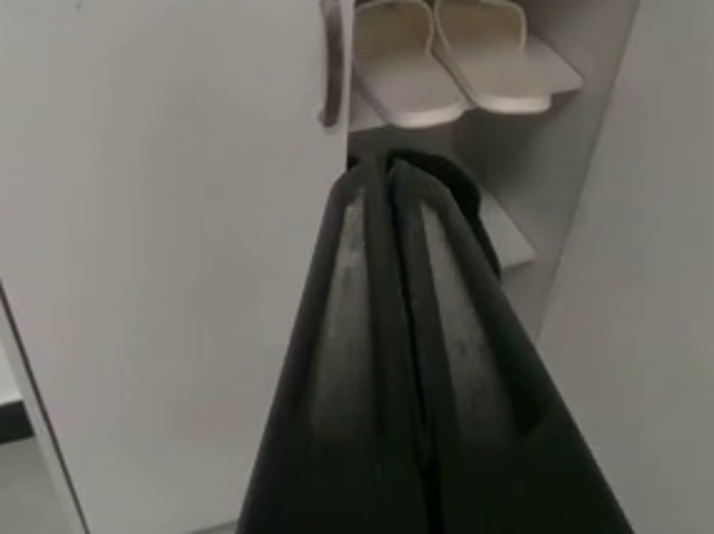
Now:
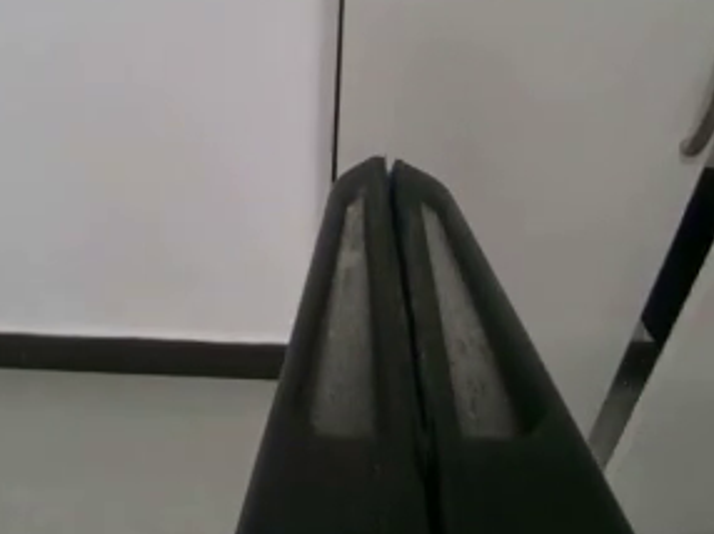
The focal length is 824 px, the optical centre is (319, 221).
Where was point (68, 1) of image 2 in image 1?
out of view
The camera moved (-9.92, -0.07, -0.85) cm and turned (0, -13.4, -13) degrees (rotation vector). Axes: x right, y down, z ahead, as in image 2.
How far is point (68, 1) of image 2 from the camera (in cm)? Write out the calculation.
Same point in image 1: out of view, so can't triangulate
Depth ≈ 81.0 cm
